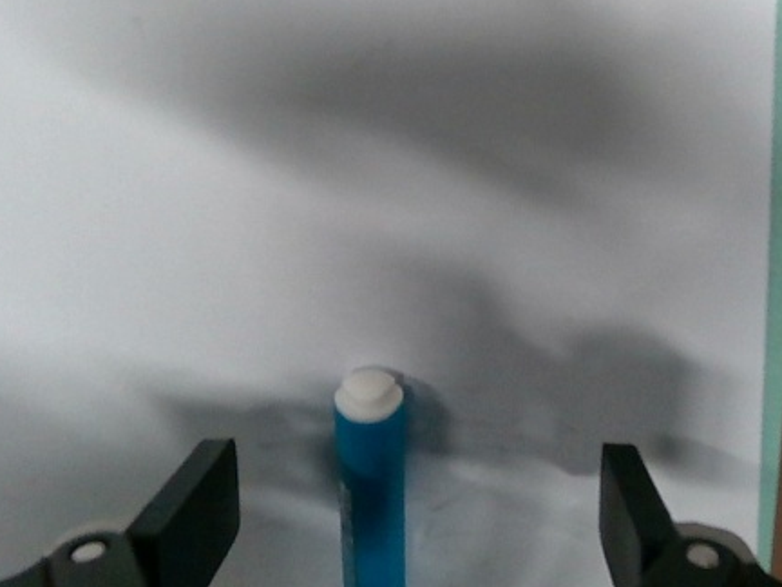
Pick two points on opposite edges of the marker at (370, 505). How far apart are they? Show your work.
Actual size ≈ 1.5 cm
Opposite edges: (341, 505), (404, 505)
Apparent size = 404 − 341 = 63 px
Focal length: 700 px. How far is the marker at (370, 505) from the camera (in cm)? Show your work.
Distance = focal length × actual size ÷ apparent size = 700 × 1.5 ÷ 63 = 16.7 cm
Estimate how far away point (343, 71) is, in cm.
14.2
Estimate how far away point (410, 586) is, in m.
0.18
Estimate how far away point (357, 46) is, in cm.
14.1
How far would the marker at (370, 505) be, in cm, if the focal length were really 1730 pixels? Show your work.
Distance = focal length × actual size ÷ apparent size = 1730 × 1.5 ÷ 63 = 41.2 cm
